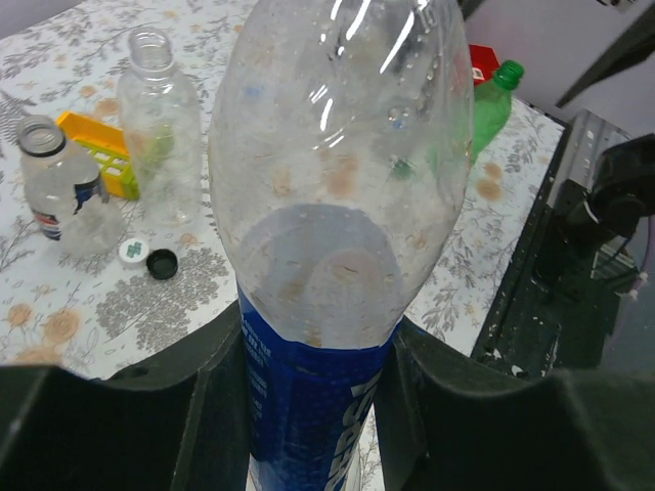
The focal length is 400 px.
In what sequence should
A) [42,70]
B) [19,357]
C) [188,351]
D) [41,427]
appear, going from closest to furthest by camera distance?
[41,427], [188,351], [19,357], [42,70]

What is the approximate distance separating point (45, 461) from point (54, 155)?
0.326m

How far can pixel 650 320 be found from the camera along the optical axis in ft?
1.667

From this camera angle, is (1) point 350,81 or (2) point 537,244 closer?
(1) point 350,81

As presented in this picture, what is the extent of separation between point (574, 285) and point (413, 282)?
1.711 ft

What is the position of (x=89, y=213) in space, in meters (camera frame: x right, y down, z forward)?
(-0.197, -0.031, 0.341)

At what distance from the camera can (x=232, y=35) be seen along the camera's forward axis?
0.610 metres

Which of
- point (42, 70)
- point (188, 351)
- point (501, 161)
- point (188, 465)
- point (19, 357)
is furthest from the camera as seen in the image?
point (501, 161)

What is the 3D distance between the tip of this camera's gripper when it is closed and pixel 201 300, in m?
0.281

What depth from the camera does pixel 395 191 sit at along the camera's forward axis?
0.243ft

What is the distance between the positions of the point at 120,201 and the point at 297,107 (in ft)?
1.395

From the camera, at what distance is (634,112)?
66.5 cm

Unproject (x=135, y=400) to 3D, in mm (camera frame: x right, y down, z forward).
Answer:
(-20, 16, 43)

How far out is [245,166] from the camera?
3.03 inches

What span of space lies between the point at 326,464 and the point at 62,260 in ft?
1.271

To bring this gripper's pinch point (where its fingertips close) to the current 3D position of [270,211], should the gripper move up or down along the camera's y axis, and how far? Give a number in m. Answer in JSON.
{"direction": "up", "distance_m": 0.025}

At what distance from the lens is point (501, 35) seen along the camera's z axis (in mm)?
680

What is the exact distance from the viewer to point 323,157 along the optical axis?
7.2 centimetres

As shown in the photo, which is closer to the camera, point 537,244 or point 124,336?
point 124,336

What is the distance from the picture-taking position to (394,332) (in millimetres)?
97

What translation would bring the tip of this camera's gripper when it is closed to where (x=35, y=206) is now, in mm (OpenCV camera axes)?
(-227, -53, 169)

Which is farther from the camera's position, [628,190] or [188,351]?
[628,190]

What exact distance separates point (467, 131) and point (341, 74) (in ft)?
0.099

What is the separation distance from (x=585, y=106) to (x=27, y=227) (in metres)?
0.852

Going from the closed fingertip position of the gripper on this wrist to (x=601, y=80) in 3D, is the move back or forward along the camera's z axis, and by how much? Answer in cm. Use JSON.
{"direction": "forward", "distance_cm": 10.6}

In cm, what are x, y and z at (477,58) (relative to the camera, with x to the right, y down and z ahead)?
(27.0, -32.5, 67.9)

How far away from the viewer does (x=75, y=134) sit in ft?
1.505
